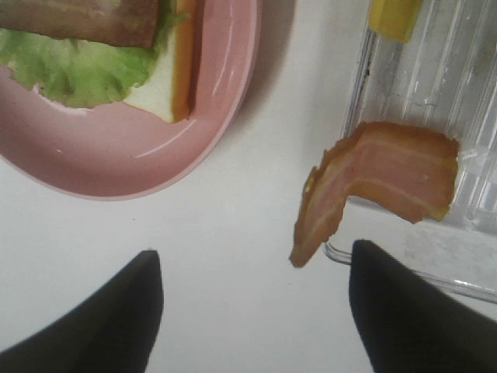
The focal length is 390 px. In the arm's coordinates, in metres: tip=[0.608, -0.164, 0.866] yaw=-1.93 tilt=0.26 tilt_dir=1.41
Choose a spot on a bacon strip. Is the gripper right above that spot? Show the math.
Bacon strip: pixel (388, 183)
Spot straight below the gripper: (305, 156)
Gap right in the picture: about 0.043 m
Gap up in the picture: about 0.004 m
Picture right, in the arm's axes = (cos(yaw), sin(yaw)) = (cos(-1.93), sin(-1.93)) = (-0.352, -0.936)
Picture up, in the arm's axes = (-sin(yaw), cos(yaw)) = (0.936, -0.352)
Move = gap right * picture right + gap up * picture up = 0.043 * (-0.352, -0.936) + 0.004 * (0.936, -0.352) = (-0.011, -0.042) m
Goal = tip + move = (0.608, -0.164) + (-0.011, -0.042) = (0.597, -0.206) m
Distance to move = sqrt((-0.011)^2 + (-0.042)^2) = 0.043 m
Lined up (within 0.02 m)? 0.043 >= 0.02, so no
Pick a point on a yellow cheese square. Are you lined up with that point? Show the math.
Yellow cheese square: pixel (394, 15)
Spot straight below the gripper: (305, 156)
Gap right in the picture: about 0.034 m
Gap up in the picture: about 0.077 m
Picture right, in the arm's axes = (cos(yaw), sin(yaw)) = (cos(-1.93), sin(-1.93)) = (-0.352, -0.936)
Picture up, in the arm's axes = (-sin(yaw), cos(yaw)) = (0.936, -0.352)
Move = gap right * picture right + gap up * picture up = 0.034 * (-0.352, -0.936) + 0.077 * (0.936, -0.352) = (0.060, -0.059) m
Goal = tip + move = (0.608, -0.164) + (0.060, -0.059) = (0.668, -0.223) m
Distance to move = sqrt(0.060^2 + (-0.059)^2) = 0.084 m
Lined up (within 0.02 m)? 0.084 >= 0.02, so no
